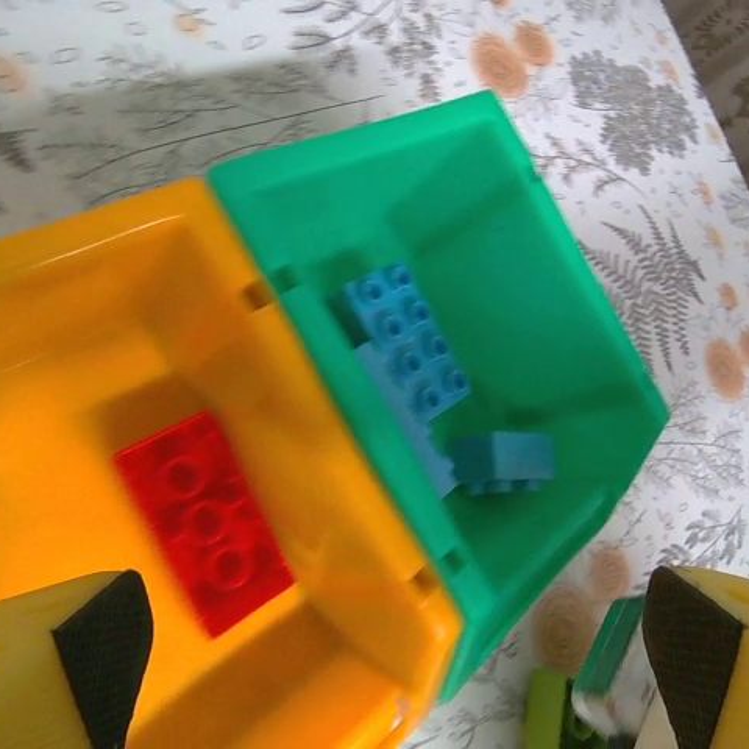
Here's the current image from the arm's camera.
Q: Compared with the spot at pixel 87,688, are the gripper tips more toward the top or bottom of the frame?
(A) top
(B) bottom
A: (A)
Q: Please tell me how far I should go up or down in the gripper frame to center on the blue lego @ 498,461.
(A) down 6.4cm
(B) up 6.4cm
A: (A)
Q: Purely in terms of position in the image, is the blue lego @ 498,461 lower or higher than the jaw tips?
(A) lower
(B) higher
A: (B)
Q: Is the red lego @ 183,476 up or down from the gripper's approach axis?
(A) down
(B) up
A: (A)
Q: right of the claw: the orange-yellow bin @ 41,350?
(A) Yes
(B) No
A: (B)
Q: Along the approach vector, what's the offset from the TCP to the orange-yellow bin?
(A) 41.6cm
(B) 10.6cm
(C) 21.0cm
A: (B)
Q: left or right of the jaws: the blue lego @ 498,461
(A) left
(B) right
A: (B)
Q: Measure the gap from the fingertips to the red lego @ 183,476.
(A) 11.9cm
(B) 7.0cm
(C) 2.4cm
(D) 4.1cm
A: (A)
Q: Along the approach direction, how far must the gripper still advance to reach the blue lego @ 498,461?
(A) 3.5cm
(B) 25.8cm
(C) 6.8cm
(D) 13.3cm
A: (D)
